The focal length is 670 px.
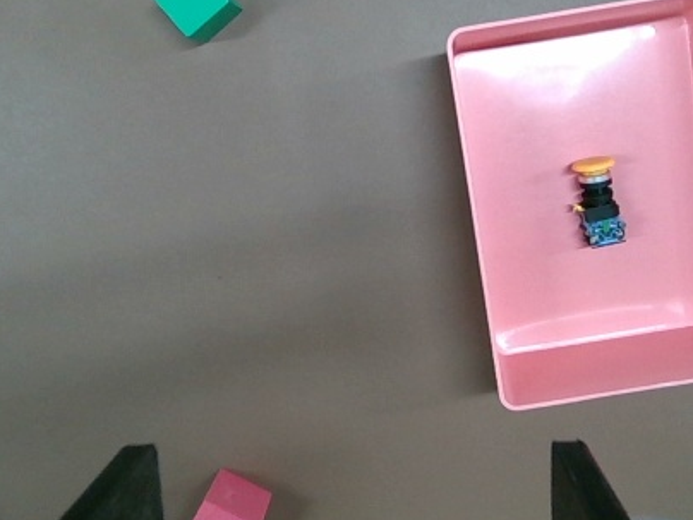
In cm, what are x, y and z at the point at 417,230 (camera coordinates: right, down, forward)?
(6.9, -2.9, 63.7)

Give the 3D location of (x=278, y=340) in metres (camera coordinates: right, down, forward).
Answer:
(-0.066, 0.079, 0.677)

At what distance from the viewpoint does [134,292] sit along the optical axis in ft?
2.23

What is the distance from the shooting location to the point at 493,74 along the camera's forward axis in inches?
23.40

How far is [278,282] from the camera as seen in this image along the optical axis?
26.08 inches

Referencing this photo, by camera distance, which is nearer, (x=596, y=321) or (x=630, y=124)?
(x=630, y=124)

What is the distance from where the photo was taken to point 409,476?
2.289 ft

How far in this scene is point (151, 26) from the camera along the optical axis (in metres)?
0.62

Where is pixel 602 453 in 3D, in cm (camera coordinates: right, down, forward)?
(26.2, 19.7, 67.1)

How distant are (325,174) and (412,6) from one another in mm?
175

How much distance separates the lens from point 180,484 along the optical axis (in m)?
0.72

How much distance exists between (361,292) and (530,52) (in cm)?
27.9

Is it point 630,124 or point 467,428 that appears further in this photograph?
point 467,428

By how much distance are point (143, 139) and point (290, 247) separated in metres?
0.17

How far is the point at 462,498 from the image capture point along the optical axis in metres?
0.70

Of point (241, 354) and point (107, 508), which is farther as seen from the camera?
point (241, 354)

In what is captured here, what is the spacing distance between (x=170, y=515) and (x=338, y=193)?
15.31 inches

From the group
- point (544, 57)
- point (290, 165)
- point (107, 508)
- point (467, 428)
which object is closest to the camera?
point (107, 508)

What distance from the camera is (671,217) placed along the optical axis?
60.9 cm

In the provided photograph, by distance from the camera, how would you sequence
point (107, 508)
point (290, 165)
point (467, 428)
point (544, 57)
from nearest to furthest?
point (107, 508) < point (544, 57) < point (290, 165) < point (467, 428)

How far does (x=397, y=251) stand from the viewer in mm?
643

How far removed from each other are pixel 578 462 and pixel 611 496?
0.01 m

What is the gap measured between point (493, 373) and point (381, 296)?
0.14m
